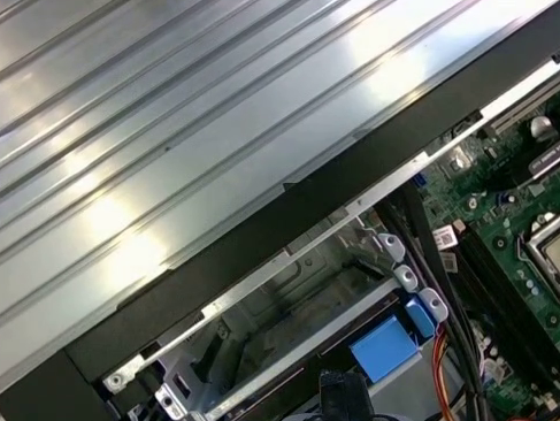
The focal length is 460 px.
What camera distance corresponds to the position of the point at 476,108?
0.19 m

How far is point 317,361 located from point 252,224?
7.4 cm

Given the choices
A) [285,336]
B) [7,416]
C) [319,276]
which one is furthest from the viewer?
[319,276]

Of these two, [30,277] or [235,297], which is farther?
[30,277]

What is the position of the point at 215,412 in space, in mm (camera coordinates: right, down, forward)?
(-29, 93, 213)

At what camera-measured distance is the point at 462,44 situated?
1.216 feet

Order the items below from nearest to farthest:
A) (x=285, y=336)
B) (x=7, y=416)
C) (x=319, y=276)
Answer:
(x=7, y=416)
(x=285, y=336)
(x=319, y=276)

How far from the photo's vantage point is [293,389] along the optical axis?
21.5 cm

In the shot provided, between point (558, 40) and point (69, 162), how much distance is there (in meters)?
0.35

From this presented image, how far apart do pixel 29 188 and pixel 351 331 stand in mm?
290

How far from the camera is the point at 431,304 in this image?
0.21 meters

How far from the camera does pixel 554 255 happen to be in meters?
0.35

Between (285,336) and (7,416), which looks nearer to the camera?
(7,416)

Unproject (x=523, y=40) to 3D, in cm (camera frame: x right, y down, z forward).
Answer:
(11.1, -7.7, 19.6)

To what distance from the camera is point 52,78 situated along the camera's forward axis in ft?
1.22

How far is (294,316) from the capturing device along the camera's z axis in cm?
31.4

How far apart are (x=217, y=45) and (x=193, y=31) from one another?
2.2 centimetres

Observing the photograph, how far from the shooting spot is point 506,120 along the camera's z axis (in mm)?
343

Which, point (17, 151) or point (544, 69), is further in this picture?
point (17, 151)

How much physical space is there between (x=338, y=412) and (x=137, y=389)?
112 mm

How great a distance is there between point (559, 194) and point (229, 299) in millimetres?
299

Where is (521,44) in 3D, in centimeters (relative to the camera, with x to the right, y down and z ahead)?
(11.0, -7.6, 19.6)

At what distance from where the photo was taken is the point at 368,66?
0.37 metres
